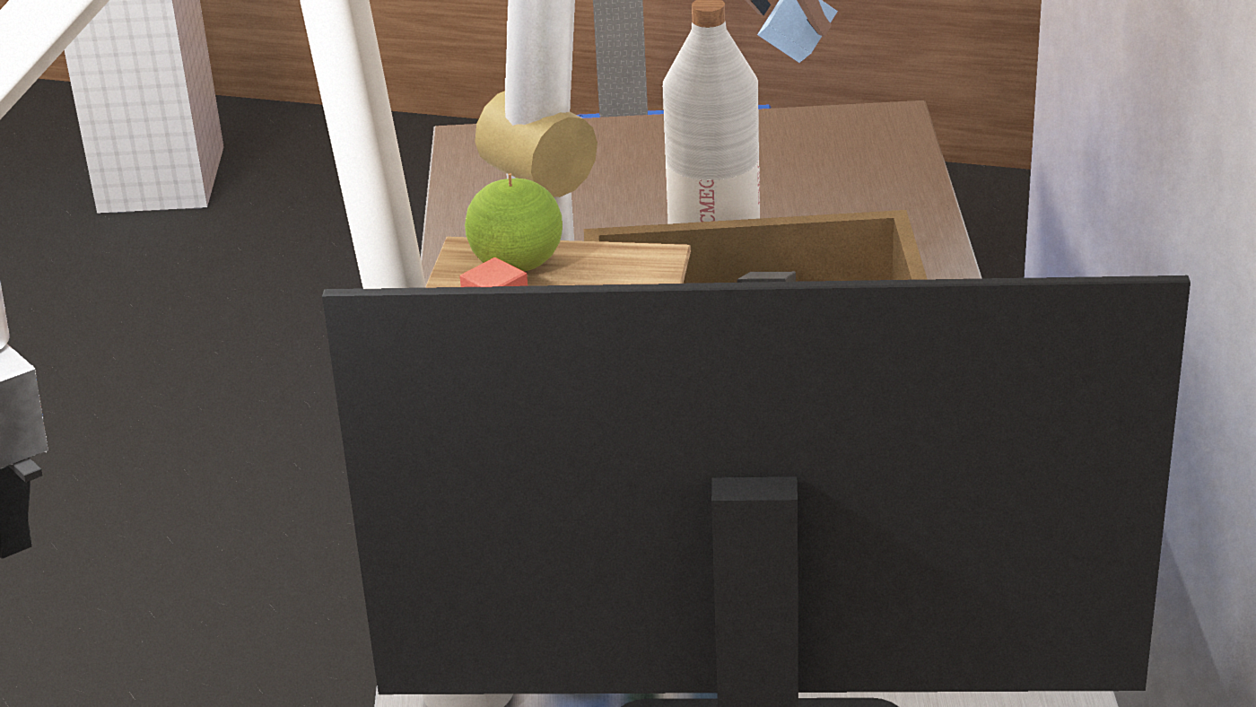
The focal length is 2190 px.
How far away from the viewer does the block @ (793, 29) sit? Report lengths in m. Format: JSON
Answer:
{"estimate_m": 2.20}
Which is closer: the bottle @ (710, 125), the point at (706, 652)? Format: JSON
Answer:
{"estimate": "point at (706, 652)"}
How far is the point at (143, 199) from me, looking through this camera? Report lengths in m. Format: JSON
Answer:
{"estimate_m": 4.22}
Give an estimate of the distance between the bottle @ (710, 125) and the block @ (793, 29). Report lengths in m. Format: JSON
Answer:
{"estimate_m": 0.25}
